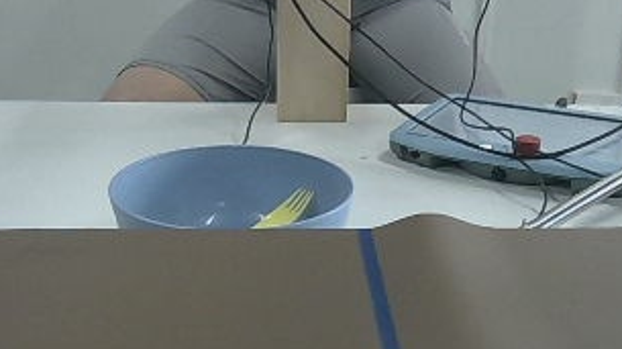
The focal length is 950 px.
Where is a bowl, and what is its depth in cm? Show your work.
Pixel: (221, 186)
Edge pixels: (109, 186), (351, 186)
Size in the image = 351 - 109 = 242 px
True size ≈ 19.6 cm
Depth = focal length · true size / size in the image = 950 · 19.6 / 242 = 76.9 cm
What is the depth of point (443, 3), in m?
1.599
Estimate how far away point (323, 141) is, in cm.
117.5
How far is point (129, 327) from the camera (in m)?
0.540
